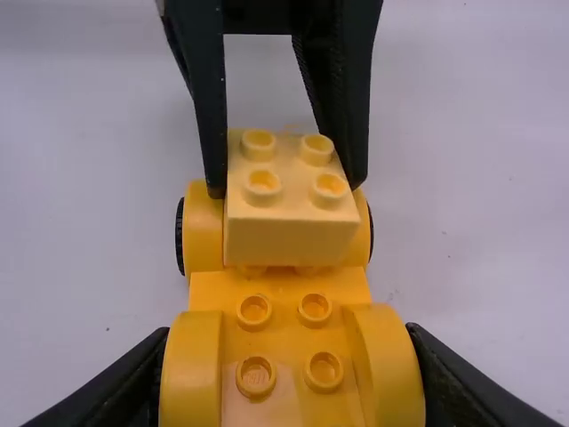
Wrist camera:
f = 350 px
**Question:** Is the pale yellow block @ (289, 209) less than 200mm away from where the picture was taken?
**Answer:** Yes.

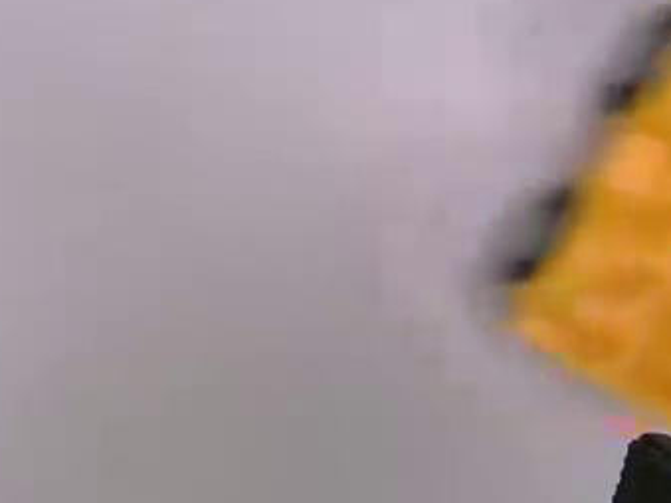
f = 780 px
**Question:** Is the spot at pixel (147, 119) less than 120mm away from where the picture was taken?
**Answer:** No.

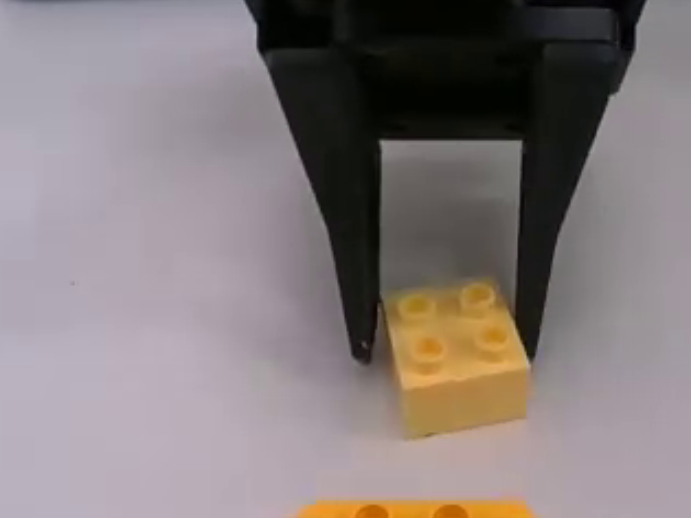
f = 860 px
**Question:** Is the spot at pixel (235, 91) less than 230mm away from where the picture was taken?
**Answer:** No.

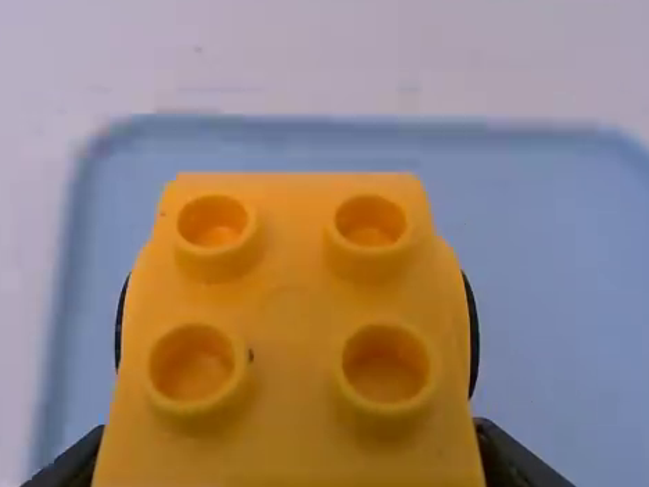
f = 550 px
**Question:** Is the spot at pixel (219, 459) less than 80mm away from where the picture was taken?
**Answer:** Yes.

